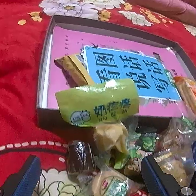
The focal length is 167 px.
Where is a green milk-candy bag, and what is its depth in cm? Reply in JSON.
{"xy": [99, 103], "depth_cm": 15.5}
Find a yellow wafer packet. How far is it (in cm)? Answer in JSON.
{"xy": [73, 69], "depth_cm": 20.6}
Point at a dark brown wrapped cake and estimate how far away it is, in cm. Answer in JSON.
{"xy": [80, 158], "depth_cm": 15.1}
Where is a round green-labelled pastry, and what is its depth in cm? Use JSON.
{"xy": [111, 189], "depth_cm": 13.8}
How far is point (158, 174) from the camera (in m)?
0.09
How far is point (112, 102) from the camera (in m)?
0.16
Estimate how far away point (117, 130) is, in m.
0.15
